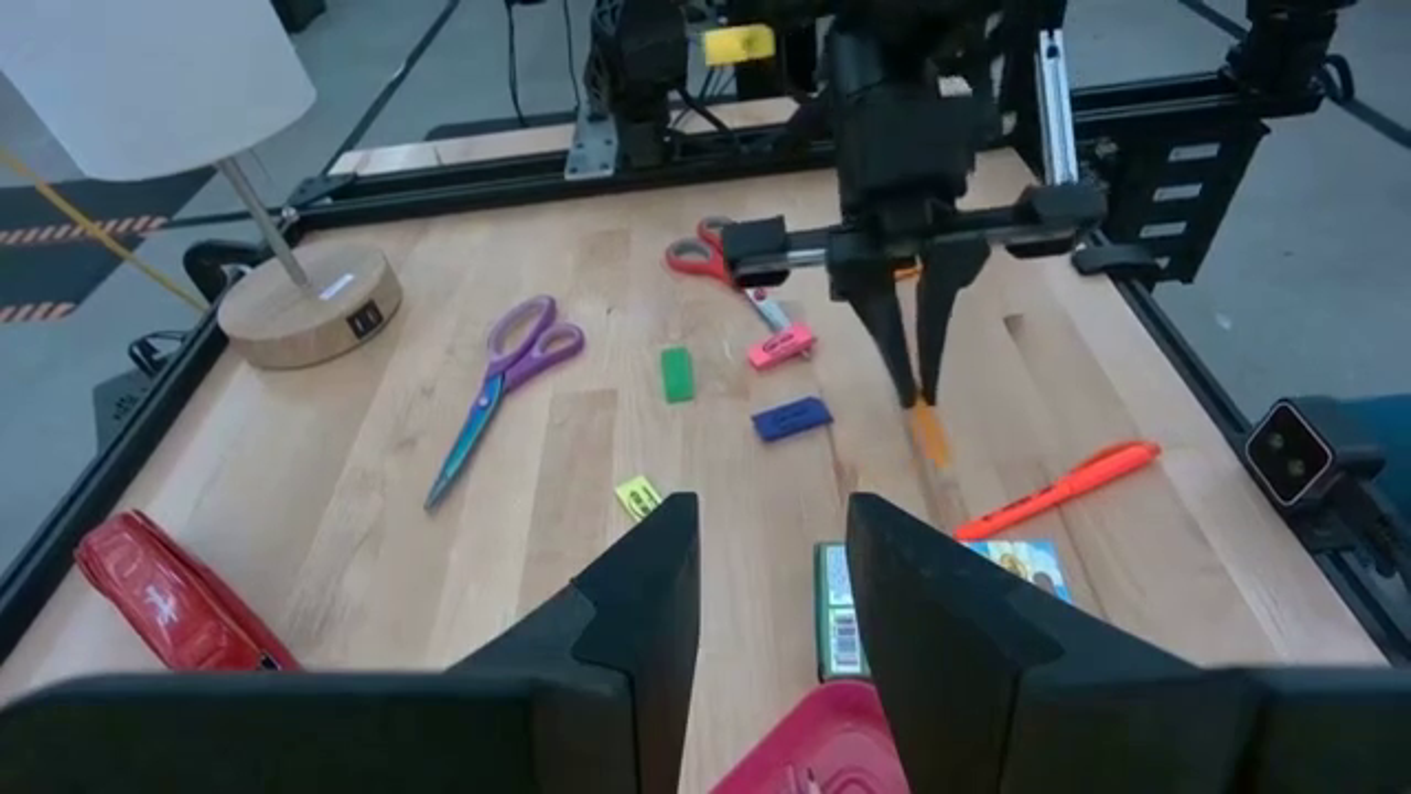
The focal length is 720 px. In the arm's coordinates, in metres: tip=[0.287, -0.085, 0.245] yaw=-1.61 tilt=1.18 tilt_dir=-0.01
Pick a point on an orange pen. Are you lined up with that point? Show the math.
Orange pen: at (1125, 455)
Going straight down, the gripper lands: below the image
Gap right in the image: about 0.208 m
Gap up in the image: about 0.212 m
Image right, in the arm's axes = (cos(yaw), sin(yaw)) = (cos(-1.61), sin(-1.61)) = (-0.039, -0.999)
Image up, in the arm's axes = (-sin(yaw), cos(yaw)) = (0.999, -0.039)
Move = gap right * image right + gap up * image up = 0.208 * (-0.039, -0.999) + 0.212 * (0.999, -0.039) = (0.204, -0.216) m
Target = tip + move = (0.287, -0.085) + (0.204, -0.216) = (0.491, -0.301) m
Length of the move = sqrt(0.204^2 + (-0.216)^2) = 0.297 m
Lined up (within 0.02 m)? 0.297 >= 0.02, so no
